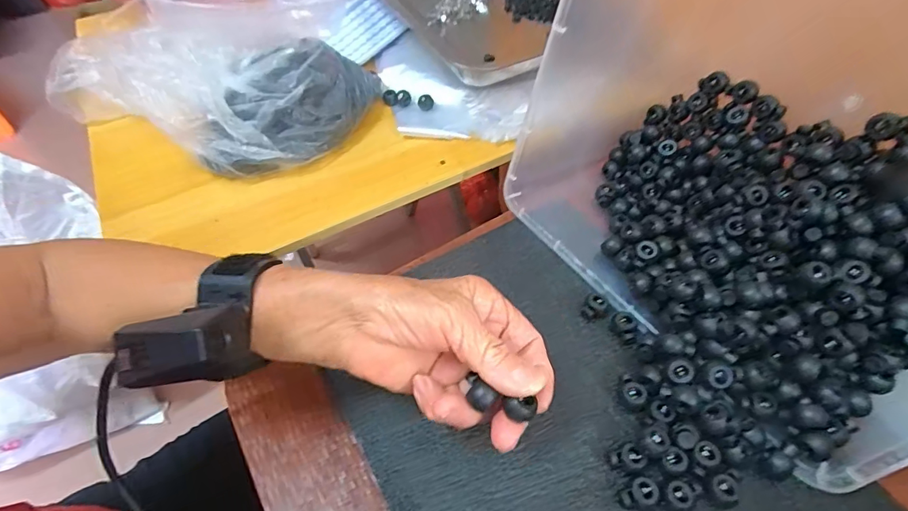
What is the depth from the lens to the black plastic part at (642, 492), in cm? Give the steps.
Opposite edges: (618, 493), (660, 493)
Actual span across the view ≈ 2.4 cm
Span in pixels = 660 - 618 = 42 px
Focal length ≈ 450 px
Distance = focal length × actual span / span in pixels = 450 × 2.4 / 42 = 25.7 cm
